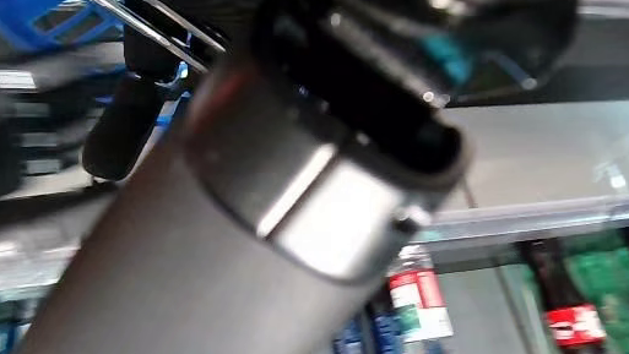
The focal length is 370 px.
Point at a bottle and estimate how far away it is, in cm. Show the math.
Location: (418, 303)
Edges: (404, 344), (453, 331)
Size in the image = √((453 − 404)² + (344 − 331)²) = 51 px
Actual size ≈ 6.2 cm
Distance = focal length × actual size ÷ size in the image = 370 × 6.2 ÷ 51 = 45.0 cm
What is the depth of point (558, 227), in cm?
53.1
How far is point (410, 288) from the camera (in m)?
0.481
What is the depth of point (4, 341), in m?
0.432
